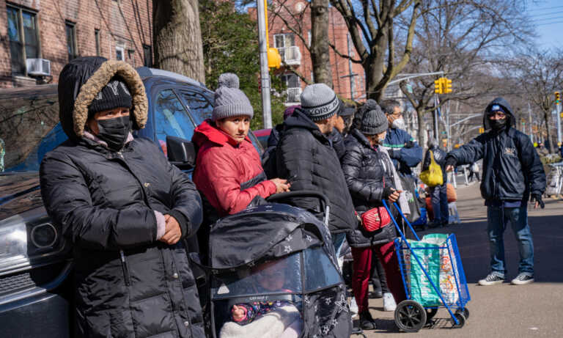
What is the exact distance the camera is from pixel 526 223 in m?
7.38

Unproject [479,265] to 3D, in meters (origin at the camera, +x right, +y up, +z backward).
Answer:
(2.75, -1.33, -8.62)

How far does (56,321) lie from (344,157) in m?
3.37

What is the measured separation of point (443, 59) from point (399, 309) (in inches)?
1430

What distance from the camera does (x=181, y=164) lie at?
4.12m

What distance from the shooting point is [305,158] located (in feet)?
15.3

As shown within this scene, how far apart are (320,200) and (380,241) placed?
1.67 meters

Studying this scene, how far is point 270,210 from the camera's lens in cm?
326

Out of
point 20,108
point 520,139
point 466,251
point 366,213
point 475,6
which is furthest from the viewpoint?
point 475,6

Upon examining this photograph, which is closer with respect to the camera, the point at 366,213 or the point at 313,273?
the point at 313,273

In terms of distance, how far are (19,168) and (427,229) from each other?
11.0 meters

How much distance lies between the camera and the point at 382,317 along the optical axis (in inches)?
247

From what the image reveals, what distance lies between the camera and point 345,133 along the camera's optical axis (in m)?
8.23

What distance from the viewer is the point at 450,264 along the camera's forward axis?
5.36 m

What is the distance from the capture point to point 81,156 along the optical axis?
9.21 feet

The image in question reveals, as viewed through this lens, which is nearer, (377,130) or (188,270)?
(188,270)

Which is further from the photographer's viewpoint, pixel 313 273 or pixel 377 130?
pixel 377 130

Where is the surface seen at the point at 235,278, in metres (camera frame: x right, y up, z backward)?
(-0.23, -0.56, -3.17)

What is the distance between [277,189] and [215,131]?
0.55 m

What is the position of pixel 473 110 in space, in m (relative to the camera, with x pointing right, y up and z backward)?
(23.87, 7.30, -77.19)

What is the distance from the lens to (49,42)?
775 inches

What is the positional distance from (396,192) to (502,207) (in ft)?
7.53

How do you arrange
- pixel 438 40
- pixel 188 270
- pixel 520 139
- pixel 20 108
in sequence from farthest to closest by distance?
pixel 438 40 → pixel 520 139 → pixel 20 108 → pixel 188 270
